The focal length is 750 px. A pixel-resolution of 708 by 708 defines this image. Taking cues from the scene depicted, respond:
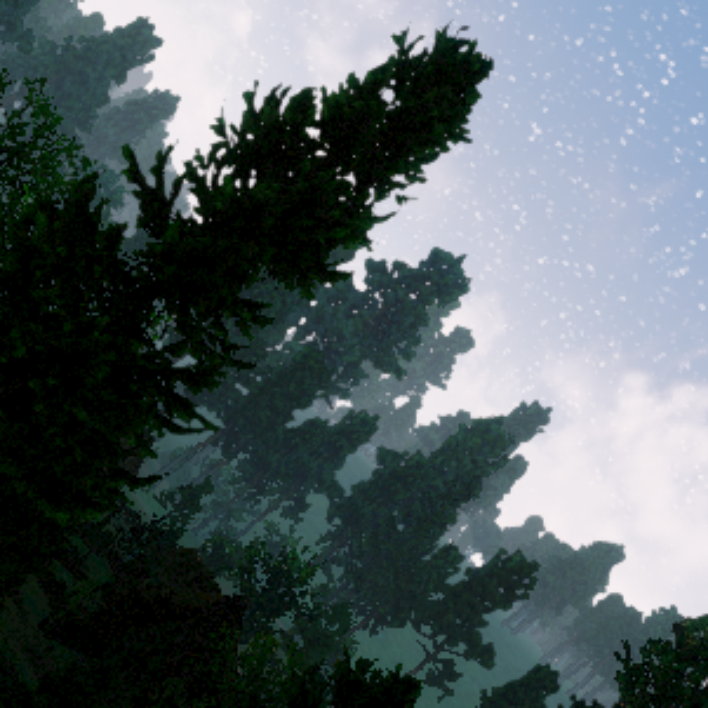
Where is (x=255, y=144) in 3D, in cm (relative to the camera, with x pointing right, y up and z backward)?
(-245, 504, -1811)

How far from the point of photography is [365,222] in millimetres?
17769

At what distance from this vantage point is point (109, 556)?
202 feet

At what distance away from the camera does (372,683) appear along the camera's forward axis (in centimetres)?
2017

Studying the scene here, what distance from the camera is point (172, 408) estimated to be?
15.8 meters

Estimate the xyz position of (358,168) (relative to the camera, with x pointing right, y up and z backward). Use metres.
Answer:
(0.04, 4.44, -18.13)

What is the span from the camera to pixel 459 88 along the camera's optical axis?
1808cm

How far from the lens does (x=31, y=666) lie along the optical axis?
34.8 metres

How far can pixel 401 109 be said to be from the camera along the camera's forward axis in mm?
17557

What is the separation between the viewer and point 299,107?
54.9ft

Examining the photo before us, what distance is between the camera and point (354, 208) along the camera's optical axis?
18089mm
